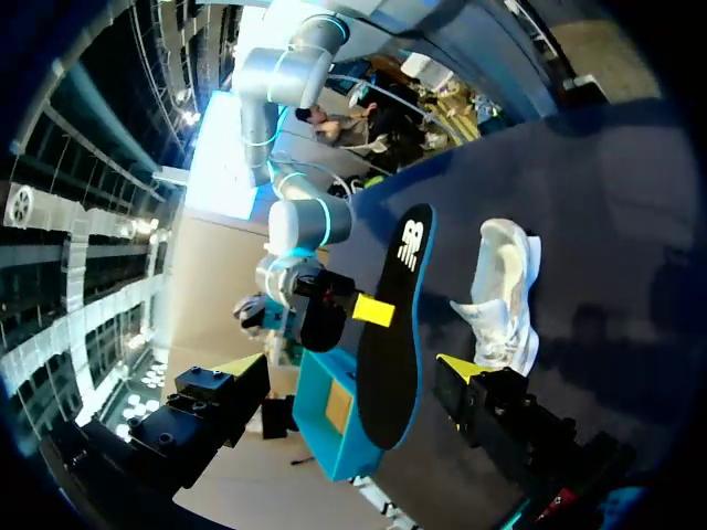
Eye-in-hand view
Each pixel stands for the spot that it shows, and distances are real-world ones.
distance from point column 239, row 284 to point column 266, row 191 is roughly 1.01 meters
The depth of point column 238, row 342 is 2.38 meters.
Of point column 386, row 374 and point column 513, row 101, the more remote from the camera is point column 513, row 101.
